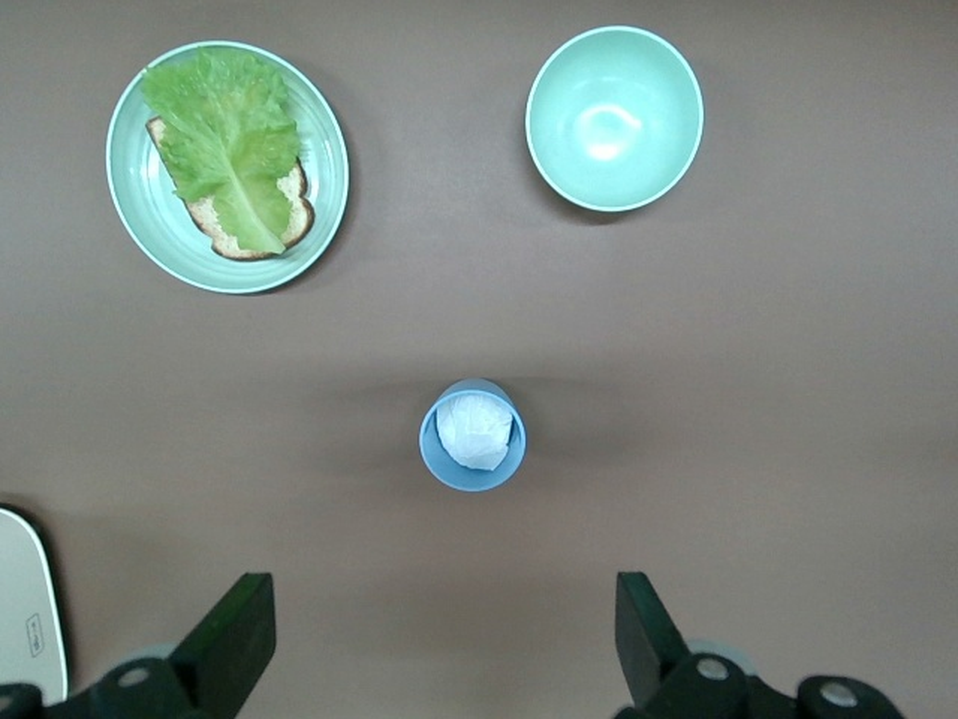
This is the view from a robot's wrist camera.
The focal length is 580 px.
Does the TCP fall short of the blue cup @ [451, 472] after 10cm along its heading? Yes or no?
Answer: Yes.
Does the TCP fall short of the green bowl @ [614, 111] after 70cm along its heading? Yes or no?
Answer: No.
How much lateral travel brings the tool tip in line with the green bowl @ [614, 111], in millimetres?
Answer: 117mm to the right.
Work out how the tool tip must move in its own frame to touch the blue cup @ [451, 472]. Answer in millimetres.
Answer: 17mm to the left, 51mm down, 305mm forward.
